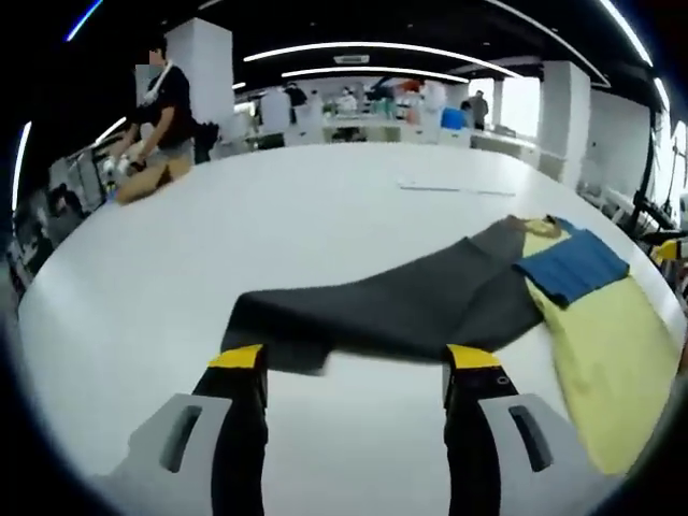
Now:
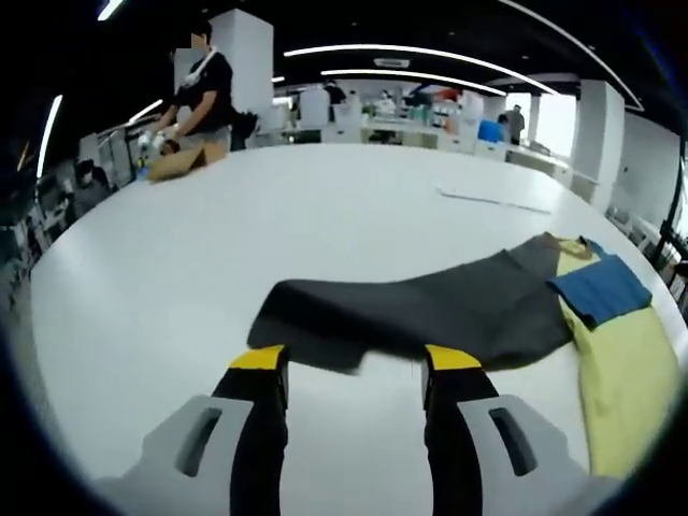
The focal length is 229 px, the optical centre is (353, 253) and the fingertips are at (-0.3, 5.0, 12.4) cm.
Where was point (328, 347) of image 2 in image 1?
[292, 351]
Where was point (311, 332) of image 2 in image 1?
[277, 339]
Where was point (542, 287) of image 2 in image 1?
[507, 271]
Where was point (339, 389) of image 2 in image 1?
[305, 390]
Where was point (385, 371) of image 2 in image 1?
[350, 369]
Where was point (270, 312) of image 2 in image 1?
[237, 324]
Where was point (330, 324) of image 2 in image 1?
[292, 329]
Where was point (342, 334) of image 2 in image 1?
[305, 338]
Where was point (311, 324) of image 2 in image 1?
[274, 330]
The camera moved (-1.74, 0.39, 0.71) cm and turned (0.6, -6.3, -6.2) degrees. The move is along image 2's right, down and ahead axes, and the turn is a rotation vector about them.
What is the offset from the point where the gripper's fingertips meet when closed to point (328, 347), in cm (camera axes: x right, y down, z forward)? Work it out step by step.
Same point in image 1: (292, 351)
Lens distortion: too large to triangulate
Estimated depth ≈ 15.6 cm
Right of the camera ≈ -1.9 cm
Down from the camera ≈ 6.8 cm
Offset = (right, down, depth) - fingertips = (-1.9, 6.8, 15.6) - (-0.3, 5.0, 12.4) = (-1.6, 1.8, 3.2) cm
Between the fingers? no
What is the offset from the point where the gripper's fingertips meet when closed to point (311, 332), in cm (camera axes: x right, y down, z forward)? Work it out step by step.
Same point in image 1: (277, 339)
Lens distortion: too large to triangulate
Estimated depth ≈ 16.3 cm
Right of the camera ≈ -3.2 cm
Down from the camera ≈ 5.9 cm
Offset = (right, down, depth) - fingertips = (-3.2, 5.9, 16.3) - (-0.3, 5.0, 12.4) = (-2.9, 0.9, 3.9) cm
Between the fingers? no
